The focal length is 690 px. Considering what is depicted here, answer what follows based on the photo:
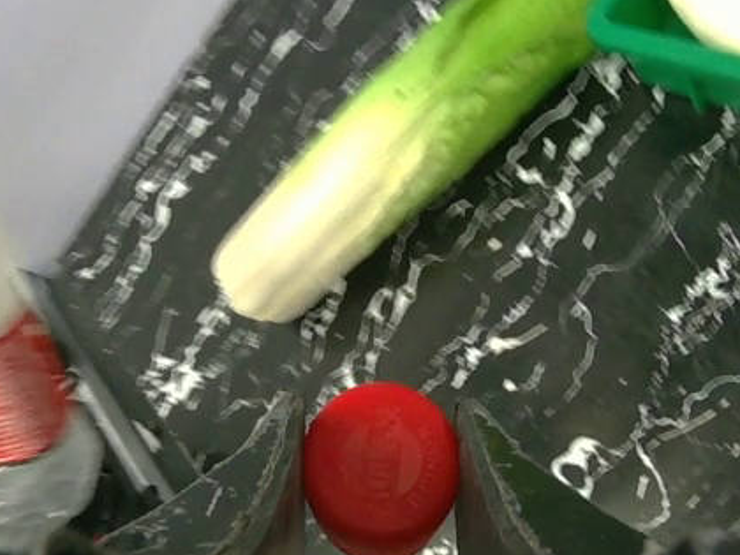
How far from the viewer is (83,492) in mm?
248

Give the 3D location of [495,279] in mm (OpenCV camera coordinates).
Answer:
(77, 2, 420)

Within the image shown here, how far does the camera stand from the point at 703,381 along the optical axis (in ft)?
1.097

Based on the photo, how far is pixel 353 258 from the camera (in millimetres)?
449

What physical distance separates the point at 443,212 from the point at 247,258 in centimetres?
13.1

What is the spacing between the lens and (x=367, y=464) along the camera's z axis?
116mm

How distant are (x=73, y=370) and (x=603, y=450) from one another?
48.2cm

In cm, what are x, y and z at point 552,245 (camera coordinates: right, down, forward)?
(10.8, -1.8, 40.7)

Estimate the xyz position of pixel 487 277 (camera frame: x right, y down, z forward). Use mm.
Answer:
(72, 0, 425)

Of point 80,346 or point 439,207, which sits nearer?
point 439,207

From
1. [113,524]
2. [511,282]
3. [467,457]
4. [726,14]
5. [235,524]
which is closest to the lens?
[235,524]

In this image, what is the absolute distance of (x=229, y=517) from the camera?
0.083 m

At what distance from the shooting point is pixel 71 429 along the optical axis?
0.750 ft

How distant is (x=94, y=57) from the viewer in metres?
0.675

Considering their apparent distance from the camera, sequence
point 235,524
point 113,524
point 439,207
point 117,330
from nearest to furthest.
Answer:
point 235,524, point 439,207, point 113,524, point 117,330

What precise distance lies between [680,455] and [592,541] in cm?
29.7

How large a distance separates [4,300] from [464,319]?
278mm

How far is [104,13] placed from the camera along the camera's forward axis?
0.662 meters

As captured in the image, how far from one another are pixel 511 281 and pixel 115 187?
445mm

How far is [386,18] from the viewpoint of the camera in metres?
0.554

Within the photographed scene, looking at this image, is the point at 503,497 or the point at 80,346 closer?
the point at 503,497

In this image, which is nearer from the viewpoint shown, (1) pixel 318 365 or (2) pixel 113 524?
(1) pixel 318 365
